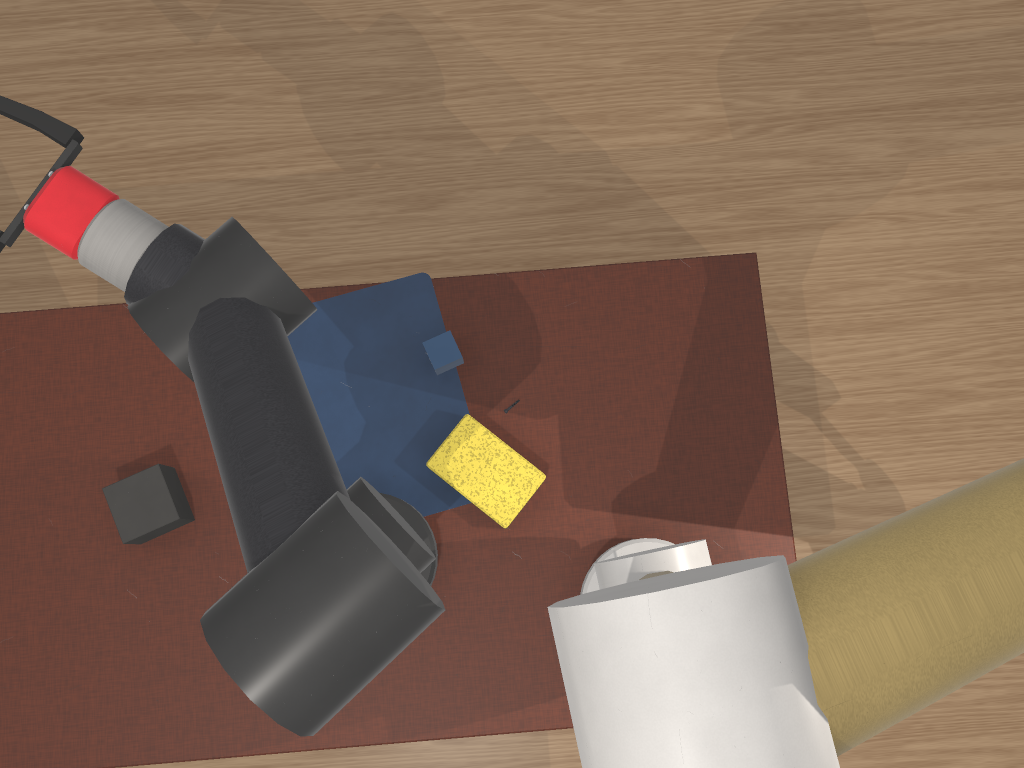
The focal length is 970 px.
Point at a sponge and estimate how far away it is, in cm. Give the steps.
Location: (486, 471)
Edge pixels: (446, 439), (526, 502)
Size in the image = √((526 − 446)² + (502 − 439)²) = 102 px
Physical size ≈ 11.0 cm
Depth = focal length × physical size / size in the image = 970 × 11.0 / 102 = 104.6 cm
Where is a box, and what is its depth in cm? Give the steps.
Location: (148, 504)
Edge pixels: (135, 474), (161, 534)
Size in the image = √((161 − 135)² + (534 − 474)²) = 65 px
Physical size ≈ 6.9 cm
Depth = focal length × physical size / size in the image = 970 × 6.9 / 65 = 103.0 cm
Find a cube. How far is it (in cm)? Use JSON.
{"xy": [443, 352], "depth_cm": 105.8}
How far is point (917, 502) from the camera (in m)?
1.687
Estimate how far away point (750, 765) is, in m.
0.373
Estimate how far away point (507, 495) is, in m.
1.037
